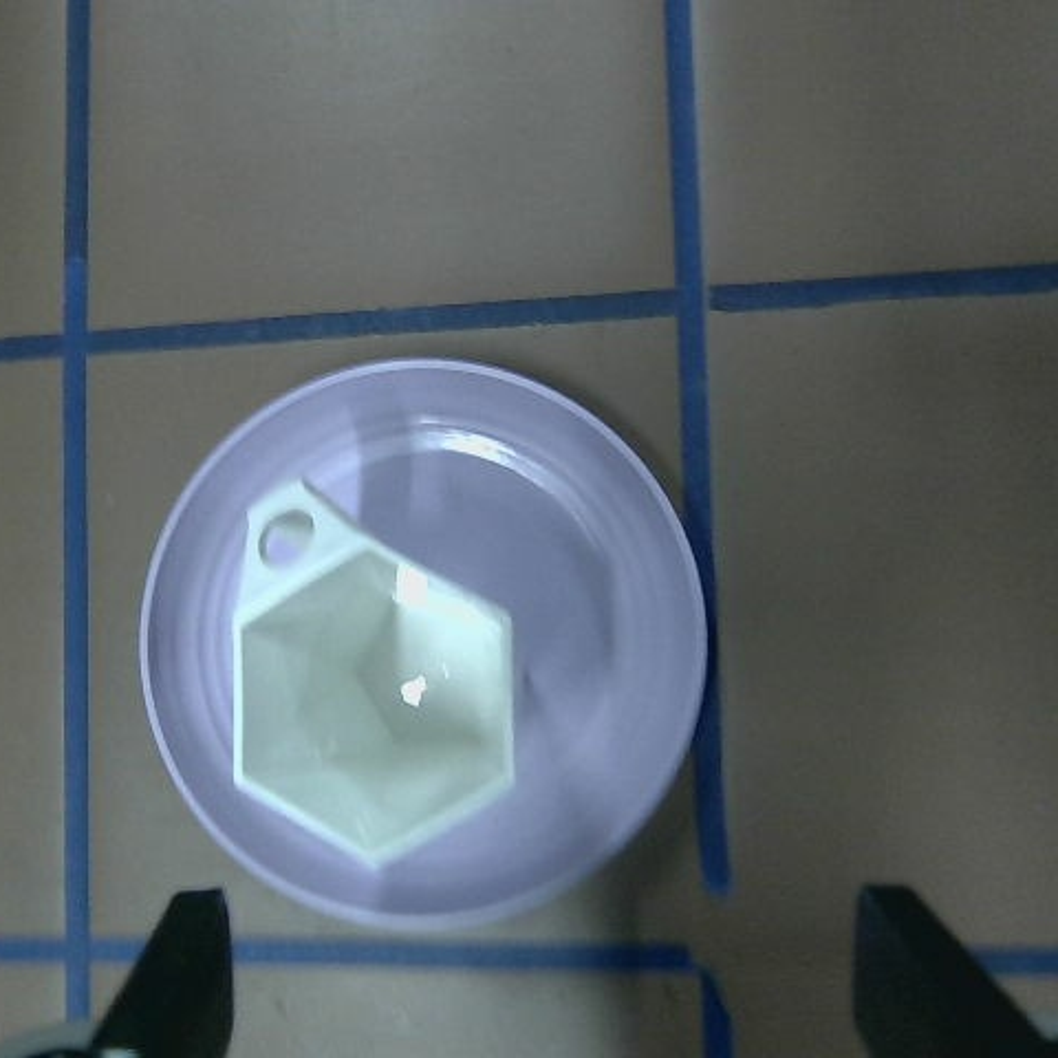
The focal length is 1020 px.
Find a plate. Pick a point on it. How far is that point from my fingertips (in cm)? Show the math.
Where the fingertips would meet: pixel (547, 899), depth ≈ 16.0 cm
Plate: pixel (479, 472), depth ≈ 37.7 cm
Ahead = object depth - fingertip depth = 37.7 - 16.0 = 21.7 cm
Right of the fingertips ≈ -0.9 cm
Down from the fingertips ≈ -7.9 cm
Straight-line distance = √(ahead² + right² + down²) = √(21.7² + (-0.9)² + (-7.9)²) = 23.1 cm
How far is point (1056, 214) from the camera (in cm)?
36.2
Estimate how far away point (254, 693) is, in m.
0.293
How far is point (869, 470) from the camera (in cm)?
36.5
